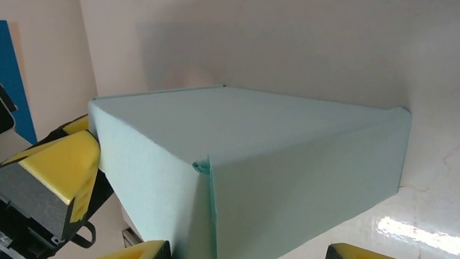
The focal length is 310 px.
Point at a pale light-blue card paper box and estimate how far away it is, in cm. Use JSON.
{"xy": [235, 175], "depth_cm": 8.9}
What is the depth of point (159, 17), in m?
0.33
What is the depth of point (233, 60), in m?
0.23
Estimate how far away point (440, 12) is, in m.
0.12
